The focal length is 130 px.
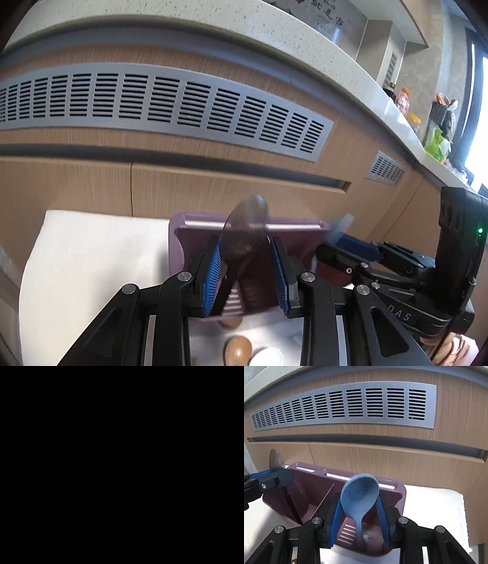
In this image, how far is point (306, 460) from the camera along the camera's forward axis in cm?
34.8

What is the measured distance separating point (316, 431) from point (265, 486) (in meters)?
0.204

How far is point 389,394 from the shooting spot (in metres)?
0.191

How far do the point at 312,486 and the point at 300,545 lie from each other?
14.9 cm

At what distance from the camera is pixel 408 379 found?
16.7 cm

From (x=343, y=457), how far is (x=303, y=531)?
0.247 metres

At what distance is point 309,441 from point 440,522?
35.9cm

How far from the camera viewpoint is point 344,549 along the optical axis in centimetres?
17.7

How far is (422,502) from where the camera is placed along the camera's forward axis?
9.49 inches

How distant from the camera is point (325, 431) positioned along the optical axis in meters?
0.271

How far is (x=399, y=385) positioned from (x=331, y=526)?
215 millimetres

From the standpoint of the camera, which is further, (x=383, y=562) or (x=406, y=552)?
(x=383, y=562)

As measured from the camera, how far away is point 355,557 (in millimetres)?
165

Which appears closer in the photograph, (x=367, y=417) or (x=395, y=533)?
(x=395, y=533)

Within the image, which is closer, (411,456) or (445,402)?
(445,402)

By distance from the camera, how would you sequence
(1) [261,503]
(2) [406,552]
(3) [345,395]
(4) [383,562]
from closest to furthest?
(2) [406,552], (4) [383,562], (3) [345,395], (1) [261,503]

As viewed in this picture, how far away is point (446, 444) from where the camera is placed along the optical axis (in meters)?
0.216

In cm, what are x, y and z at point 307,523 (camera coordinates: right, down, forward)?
(-3.8, 3.9, 7.2)

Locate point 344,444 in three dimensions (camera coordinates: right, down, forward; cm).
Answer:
(-4.9, -4.6, 28.5)

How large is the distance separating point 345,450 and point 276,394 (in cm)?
25.2

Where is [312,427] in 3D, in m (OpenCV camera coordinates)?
(-0.125, -0.087, 0.274)

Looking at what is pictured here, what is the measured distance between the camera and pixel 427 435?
21.3cm

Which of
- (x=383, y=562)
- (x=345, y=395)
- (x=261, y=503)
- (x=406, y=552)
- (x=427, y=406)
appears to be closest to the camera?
(x=406, y=552)
